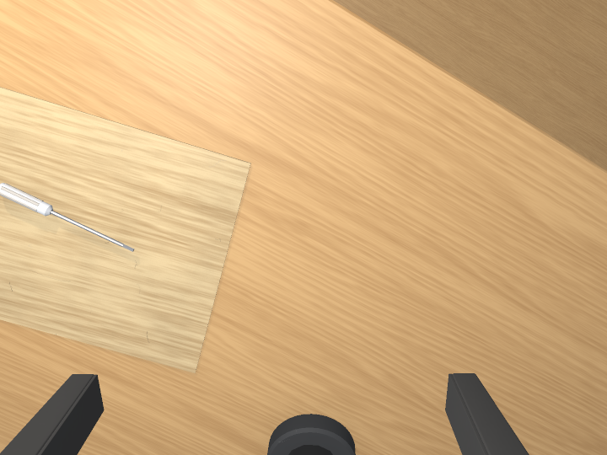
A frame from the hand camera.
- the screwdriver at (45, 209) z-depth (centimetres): 39.9
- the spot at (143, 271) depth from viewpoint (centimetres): 42.6
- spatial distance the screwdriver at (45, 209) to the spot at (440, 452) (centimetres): 44.4
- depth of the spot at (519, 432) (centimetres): 46.9
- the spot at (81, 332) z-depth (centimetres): 45.0
